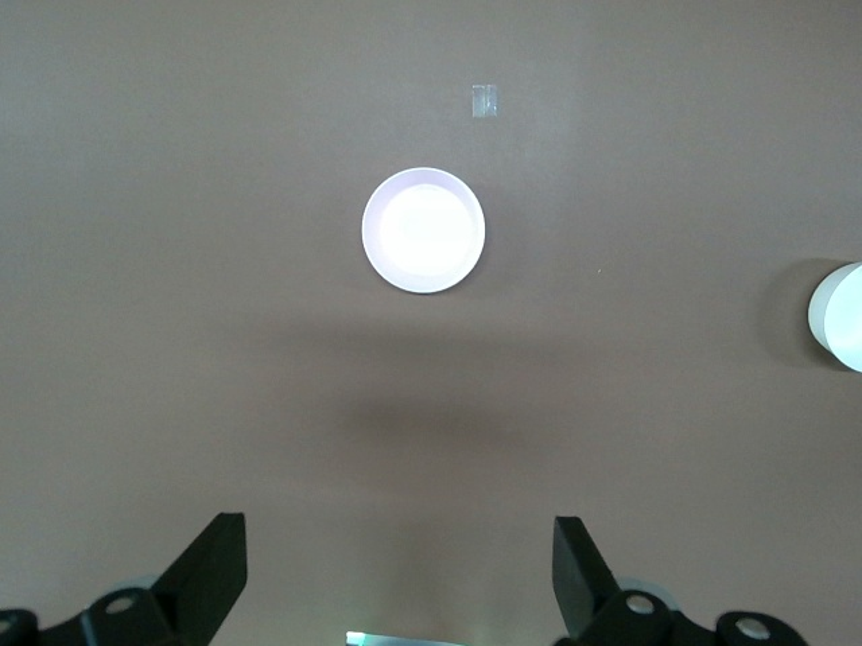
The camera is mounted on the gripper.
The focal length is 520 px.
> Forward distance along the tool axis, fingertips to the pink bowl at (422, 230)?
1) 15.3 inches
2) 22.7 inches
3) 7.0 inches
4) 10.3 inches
1
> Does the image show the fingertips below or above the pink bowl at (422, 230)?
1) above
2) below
2
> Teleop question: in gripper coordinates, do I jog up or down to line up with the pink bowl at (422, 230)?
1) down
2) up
2
